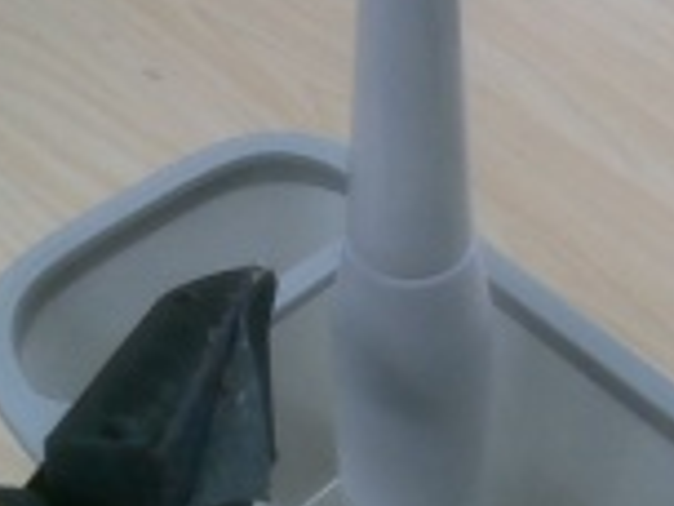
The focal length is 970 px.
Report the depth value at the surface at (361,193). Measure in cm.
It's about 10.9 cm away.
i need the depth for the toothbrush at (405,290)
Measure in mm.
Maybe 117 mm.
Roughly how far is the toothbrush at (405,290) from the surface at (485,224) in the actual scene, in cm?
About 20.5 cm.
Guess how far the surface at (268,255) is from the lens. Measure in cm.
19.7 cm from the camera.
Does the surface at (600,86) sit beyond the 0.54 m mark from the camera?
No.
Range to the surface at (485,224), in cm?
31.7 cm or so.
